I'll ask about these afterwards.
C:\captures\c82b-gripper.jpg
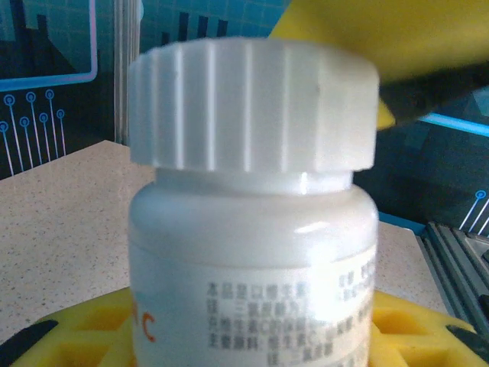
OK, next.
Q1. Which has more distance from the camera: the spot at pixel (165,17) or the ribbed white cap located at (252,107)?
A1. The spot at pixel (165,17).

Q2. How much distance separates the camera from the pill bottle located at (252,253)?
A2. About 46 mm.

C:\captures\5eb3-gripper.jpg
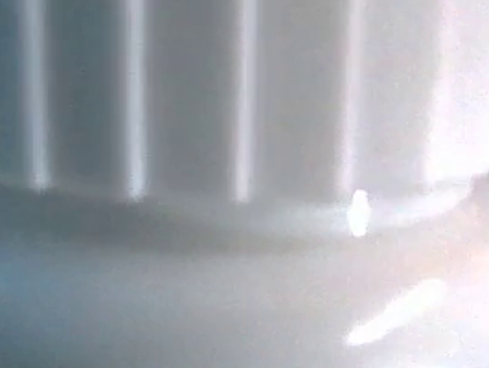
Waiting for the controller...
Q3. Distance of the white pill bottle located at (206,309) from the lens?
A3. About 48 mm.

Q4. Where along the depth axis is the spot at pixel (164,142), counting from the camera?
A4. About 47 mm.

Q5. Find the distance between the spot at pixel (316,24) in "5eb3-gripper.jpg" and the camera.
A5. About 46 mm.

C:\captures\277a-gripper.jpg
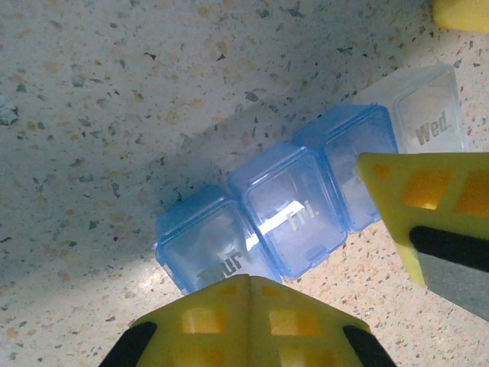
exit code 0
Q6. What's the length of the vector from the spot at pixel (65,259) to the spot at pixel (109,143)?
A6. About 41 mm.

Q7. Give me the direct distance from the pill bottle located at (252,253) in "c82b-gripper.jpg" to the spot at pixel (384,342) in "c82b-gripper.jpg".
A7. About 39 mm.

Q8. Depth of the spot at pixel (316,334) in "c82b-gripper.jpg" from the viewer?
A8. About 49 mm.

